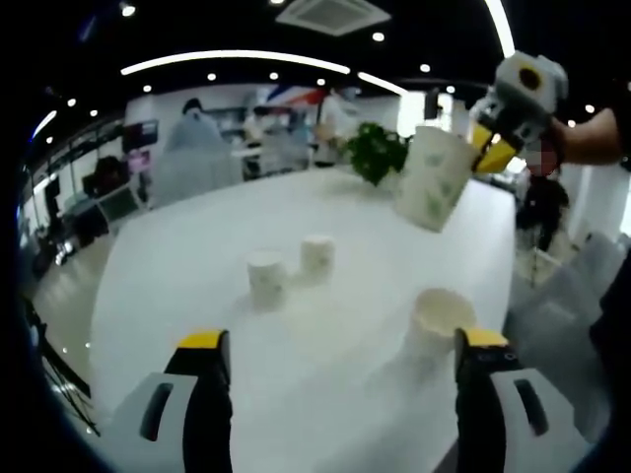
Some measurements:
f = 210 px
> Compare the depth of the bench at pixel (177, 256) and the spot at pixel (269, 198). Which is farther?
spot at pixel (269, 198)
> What depth does the camera see the tapered paper cup at pixel (434, 177) at in mm? Number only.
145
> I'm trying to tell which is farther from the camera, the smooth white table at pixel (197, 256) or the spot at pixel (429, 301).
smooth white table at pixel (197, 256)
> is the spot at pixel (486, 266) more distant from the lens than the spot at pixel (241, 113)
no
> Assess if the spot at pixel (423, 193) is at a larger distance from the camera than the spot at pixel (264, 117).
no
> What's the depth of the spot at pixel (415, 271) in this frame in mm? Number only.
414
> Give an estimate of the distance between the smooth white table at pixel (197, 256) and the tapered paper cup at pixel (434, 177). I need it in mm. Number only.
503
